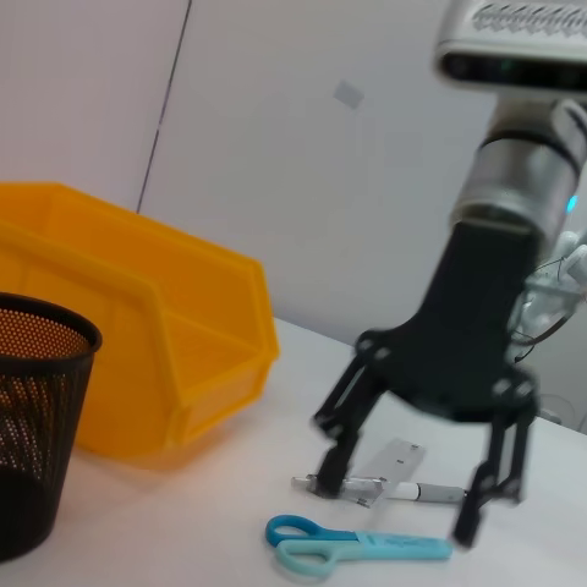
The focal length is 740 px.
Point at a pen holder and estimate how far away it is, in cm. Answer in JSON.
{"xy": [45, 345], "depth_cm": 38.5}
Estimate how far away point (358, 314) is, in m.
0.86
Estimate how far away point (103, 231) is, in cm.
56.2
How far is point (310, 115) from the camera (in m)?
0.82
